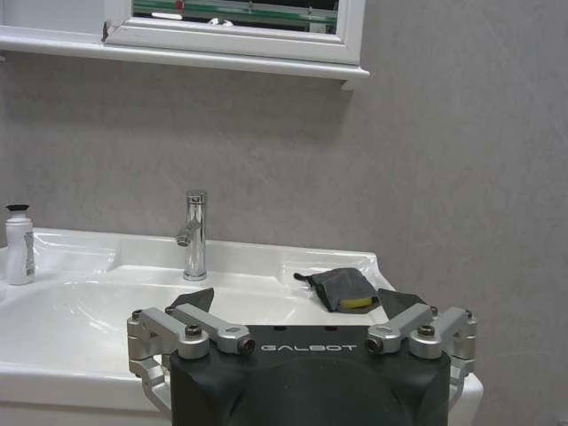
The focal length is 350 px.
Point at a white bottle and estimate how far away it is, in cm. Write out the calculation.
Location: (20, 266)
Endpoints: (20, 204), (20, 284)
Apparent size = 284 − 204 = 80 px
Actual size ≈ 14.8 cm
Distance = focal length × actual size / apparent size = 350 × 14.8 / 80 = 64.8 cm
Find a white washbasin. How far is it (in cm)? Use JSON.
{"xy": [48, 333], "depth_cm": 59.0}
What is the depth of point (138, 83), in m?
0.756
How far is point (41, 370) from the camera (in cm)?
35.2
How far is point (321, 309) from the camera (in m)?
0.648
